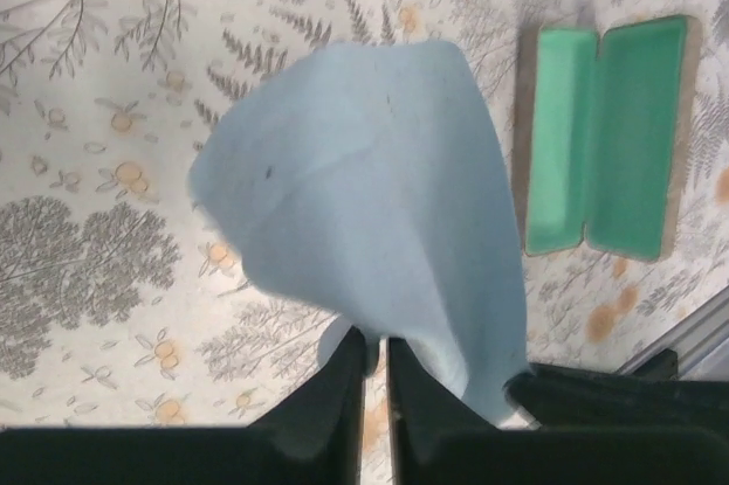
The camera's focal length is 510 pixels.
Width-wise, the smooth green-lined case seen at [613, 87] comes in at 0.099 m.
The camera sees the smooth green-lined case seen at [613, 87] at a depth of 0.356 m.
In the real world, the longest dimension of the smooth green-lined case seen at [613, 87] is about 0.158 m.
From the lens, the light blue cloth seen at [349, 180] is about 0.142 m away.
